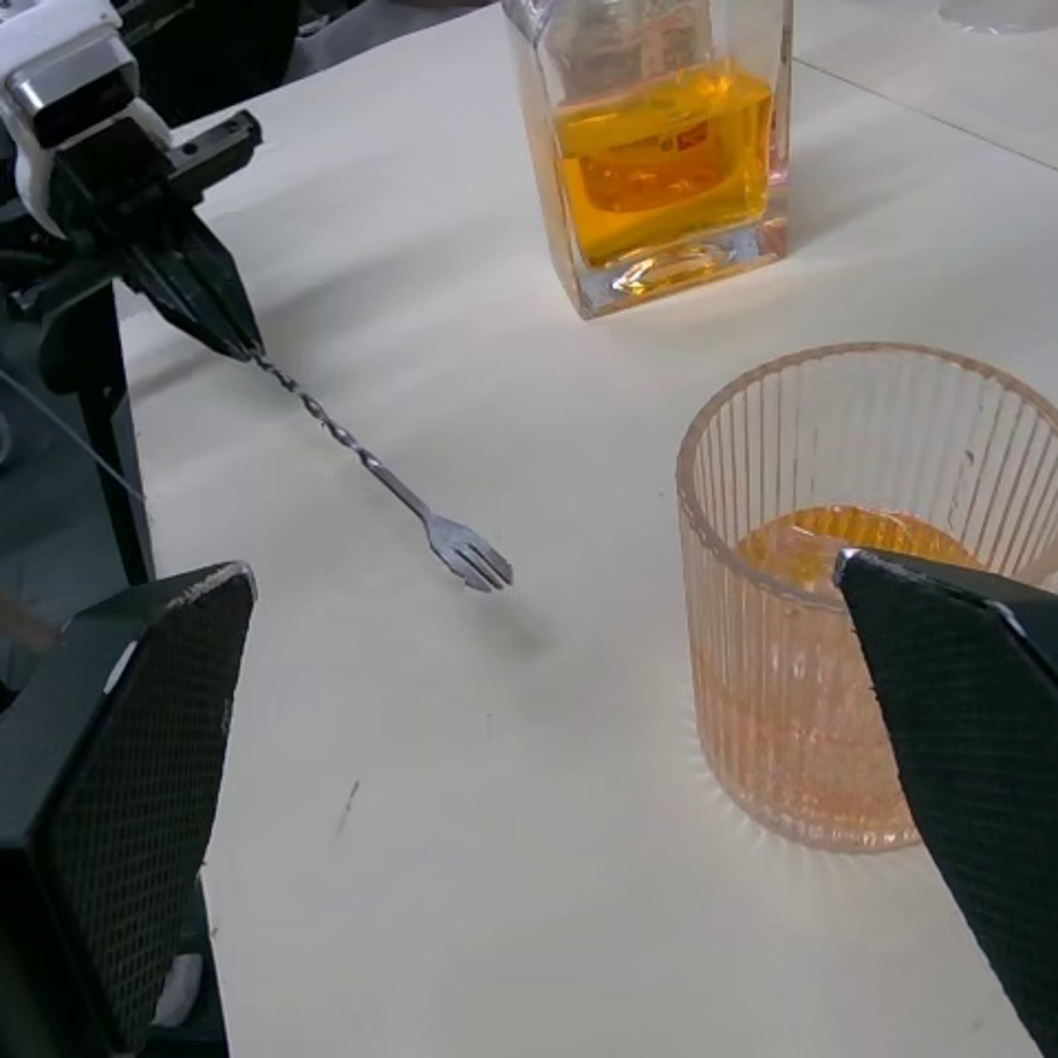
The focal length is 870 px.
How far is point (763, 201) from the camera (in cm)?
33.2
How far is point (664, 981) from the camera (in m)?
0.19
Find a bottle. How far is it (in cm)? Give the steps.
Location: (653, 100)
Endpoints: (534, 158), (785, 158)
Apparent size = 785 - 534 = 251 px
True size: about 9.3 cm
Distance = focal length * true size / apparent size = 870 * 9.3 / 251 = 32.2 cm
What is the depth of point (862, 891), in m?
0.19
